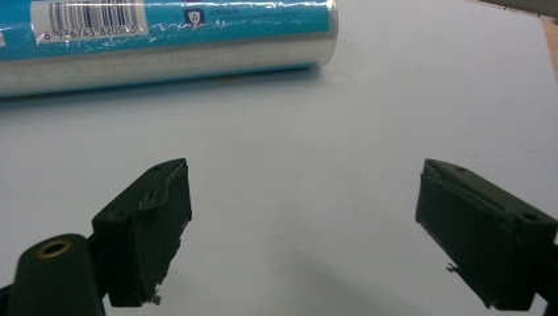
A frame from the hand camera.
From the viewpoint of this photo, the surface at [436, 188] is 0.08 m away.
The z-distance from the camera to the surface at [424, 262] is 0.14 m.
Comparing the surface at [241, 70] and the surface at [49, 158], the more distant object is the surface at [241, 70].
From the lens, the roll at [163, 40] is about 0.18 m away.
